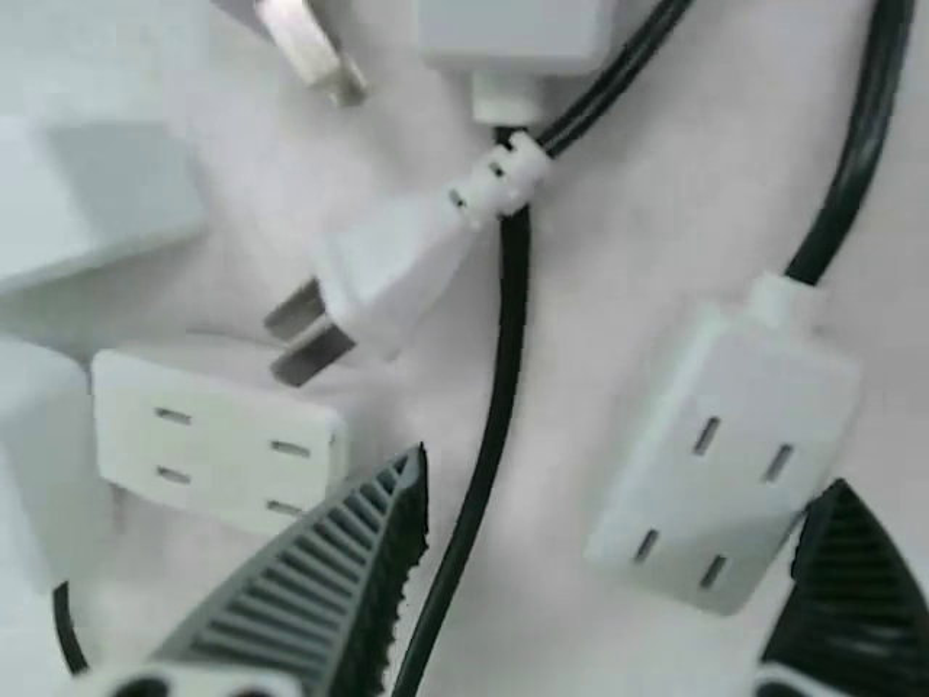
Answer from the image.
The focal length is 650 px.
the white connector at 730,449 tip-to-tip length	5.8 cm
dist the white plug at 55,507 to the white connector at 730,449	12.6 cm
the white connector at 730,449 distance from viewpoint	10.6 cm
